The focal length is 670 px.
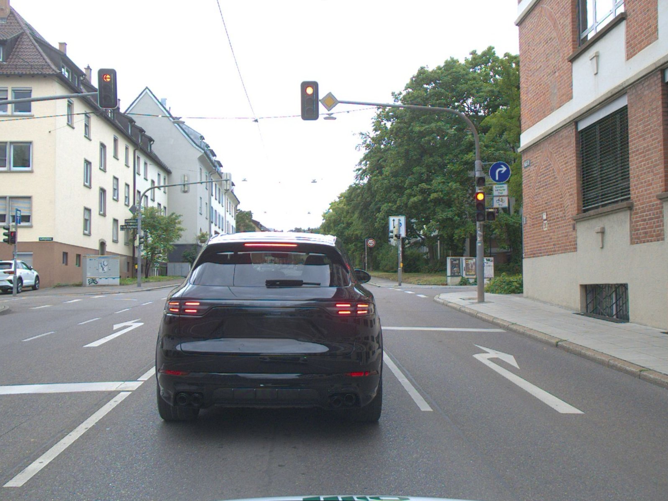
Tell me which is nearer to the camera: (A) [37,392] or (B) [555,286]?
(A) [37,392]

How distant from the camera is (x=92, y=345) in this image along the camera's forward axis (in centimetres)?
1115

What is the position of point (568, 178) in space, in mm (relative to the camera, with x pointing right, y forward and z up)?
(5784, 16716, 1693)

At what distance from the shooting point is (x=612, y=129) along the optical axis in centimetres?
1467

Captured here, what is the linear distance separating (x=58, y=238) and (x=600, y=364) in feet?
109

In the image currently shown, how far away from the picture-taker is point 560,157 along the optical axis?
1732 centimetres

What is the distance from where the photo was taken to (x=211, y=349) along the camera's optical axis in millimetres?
5266

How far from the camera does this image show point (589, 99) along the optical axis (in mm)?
15491

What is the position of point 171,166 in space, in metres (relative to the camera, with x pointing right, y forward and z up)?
(-16.49, 67.96, 8.14)

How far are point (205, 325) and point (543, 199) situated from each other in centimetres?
1495

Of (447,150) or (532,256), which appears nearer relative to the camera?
(532,256)

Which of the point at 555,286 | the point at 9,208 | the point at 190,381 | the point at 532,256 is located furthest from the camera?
the point at 9,208

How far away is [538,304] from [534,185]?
3.38 m

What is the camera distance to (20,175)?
1440 inches

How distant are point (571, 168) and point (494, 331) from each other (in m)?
5.18

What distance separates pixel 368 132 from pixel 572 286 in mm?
39477

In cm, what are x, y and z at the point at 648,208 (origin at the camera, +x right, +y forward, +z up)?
(601, 1301, 77)

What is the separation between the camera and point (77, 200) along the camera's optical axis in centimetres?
3998

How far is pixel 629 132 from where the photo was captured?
1381cm

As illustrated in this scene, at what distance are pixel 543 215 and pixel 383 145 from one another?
29.6 meters

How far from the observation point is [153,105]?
6818 centimetres

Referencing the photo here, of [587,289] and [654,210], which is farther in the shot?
[587,289]

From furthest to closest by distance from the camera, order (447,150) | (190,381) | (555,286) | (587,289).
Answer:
(447,150)
(555,286)
(587,289)
(190,381)
